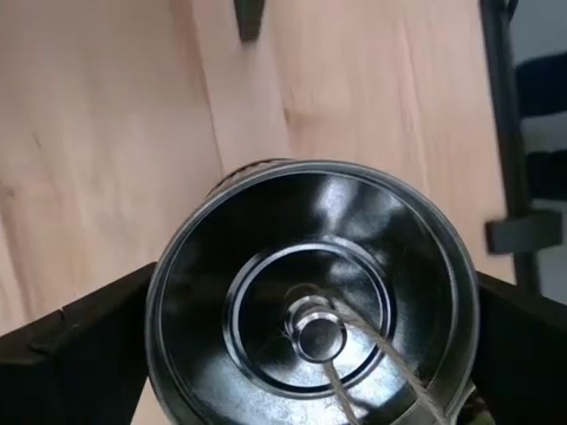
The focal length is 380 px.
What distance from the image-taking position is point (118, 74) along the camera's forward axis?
234 mm

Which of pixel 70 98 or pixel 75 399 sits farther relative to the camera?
pixel 70 98

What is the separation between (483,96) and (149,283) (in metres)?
0.281

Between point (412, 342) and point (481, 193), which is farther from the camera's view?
point (481, 193)

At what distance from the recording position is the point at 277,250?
0.085 m

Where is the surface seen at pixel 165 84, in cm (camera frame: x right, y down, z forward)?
(-7.4, -8.1, 23.9)

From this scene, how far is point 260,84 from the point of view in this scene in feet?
0.820

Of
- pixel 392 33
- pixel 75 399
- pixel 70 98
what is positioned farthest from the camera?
pixel 392 33

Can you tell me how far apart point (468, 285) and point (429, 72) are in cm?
22.2

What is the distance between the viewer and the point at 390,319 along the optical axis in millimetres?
90

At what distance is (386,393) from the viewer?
91 mm

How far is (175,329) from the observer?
3.33 inches

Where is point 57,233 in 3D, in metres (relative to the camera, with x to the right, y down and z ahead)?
(-0.142, 0.013, 0.233)

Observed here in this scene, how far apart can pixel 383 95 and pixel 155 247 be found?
0.607 feet

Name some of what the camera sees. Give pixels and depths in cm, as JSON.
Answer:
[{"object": "silver holder", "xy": [312, 313], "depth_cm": 8.0}]

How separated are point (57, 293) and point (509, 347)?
24.7 centimetres

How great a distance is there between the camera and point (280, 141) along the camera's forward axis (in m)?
0.255

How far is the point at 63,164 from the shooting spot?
9.10 inches
